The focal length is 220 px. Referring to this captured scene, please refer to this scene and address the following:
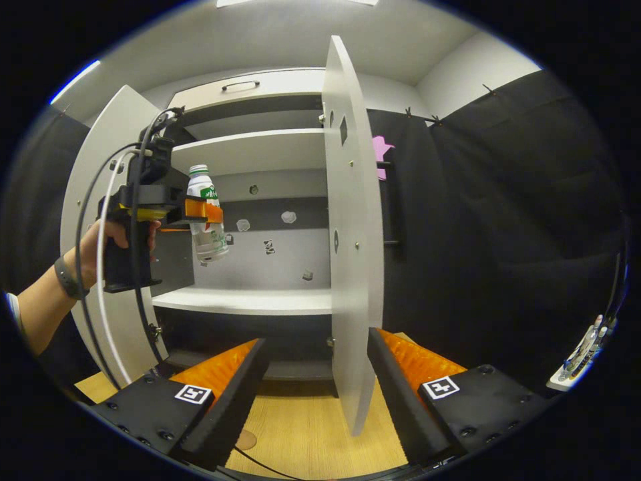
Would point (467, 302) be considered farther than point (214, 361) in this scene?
Yes

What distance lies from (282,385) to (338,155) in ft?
2.424

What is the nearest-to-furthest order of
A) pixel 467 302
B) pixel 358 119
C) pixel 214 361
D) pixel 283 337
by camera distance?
1. pixel 214 361
2. pixel 358 119
3. pixel 283 337
4. pixel 467 302

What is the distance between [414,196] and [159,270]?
3.561 feet

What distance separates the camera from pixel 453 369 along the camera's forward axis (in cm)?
7.5

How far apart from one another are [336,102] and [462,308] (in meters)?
1.133

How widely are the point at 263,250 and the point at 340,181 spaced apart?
54.5cm

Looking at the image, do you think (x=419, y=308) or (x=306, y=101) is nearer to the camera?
(x=306, y=101)

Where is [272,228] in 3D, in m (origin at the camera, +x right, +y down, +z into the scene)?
(-0.179, -0.050, 0.785)

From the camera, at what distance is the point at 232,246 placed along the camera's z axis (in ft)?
2.513

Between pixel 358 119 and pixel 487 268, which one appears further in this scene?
pixel 487 268

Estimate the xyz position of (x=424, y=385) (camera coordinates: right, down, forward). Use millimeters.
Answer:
(47, 71, 64)

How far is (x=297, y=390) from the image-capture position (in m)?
0.513

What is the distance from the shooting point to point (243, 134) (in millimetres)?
428

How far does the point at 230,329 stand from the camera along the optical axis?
71.6 centimetres

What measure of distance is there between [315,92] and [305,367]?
2.858 feet

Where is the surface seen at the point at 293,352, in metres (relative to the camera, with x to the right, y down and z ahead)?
(-0.083, 0.405, 0.590)

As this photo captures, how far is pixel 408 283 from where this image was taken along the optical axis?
37.12 inches

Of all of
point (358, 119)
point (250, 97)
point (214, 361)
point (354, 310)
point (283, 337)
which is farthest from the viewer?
point (283, 337)

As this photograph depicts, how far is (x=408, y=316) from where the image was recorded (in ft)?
3.130

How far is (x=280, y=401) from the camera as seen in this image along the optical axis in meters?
0.454

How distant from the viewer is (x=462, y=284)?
898 millimetres

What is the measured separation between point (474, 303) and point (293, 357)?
891mm
